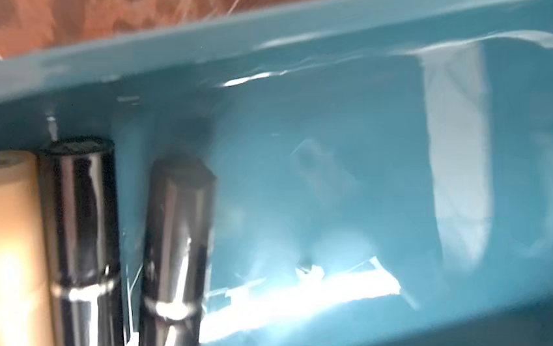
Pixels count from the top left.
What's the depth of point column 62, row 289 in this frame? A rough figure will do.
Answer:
5 in
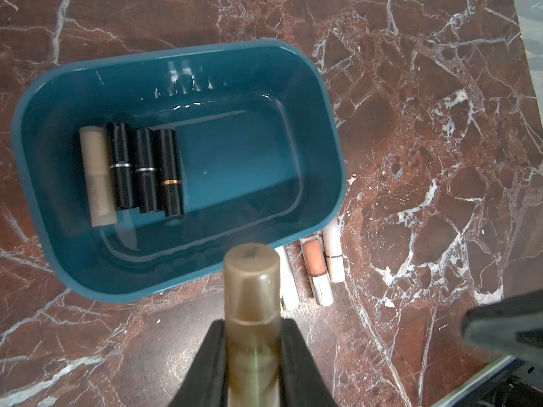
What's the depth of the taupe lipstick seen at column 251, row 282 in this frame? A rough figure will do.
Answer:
3 in
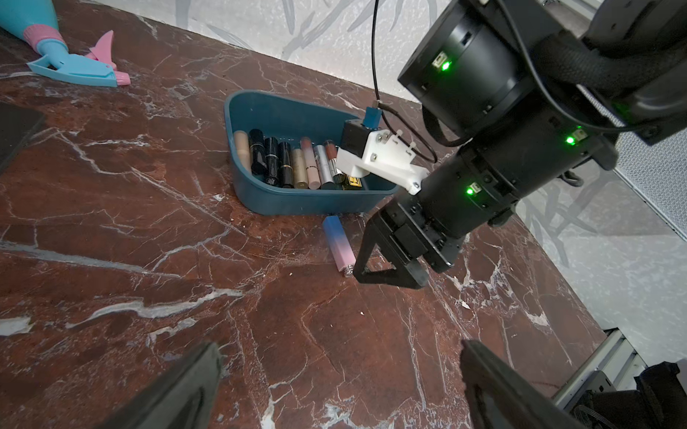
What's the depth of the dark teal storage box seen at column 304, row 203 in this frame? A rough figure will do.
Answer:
12 in
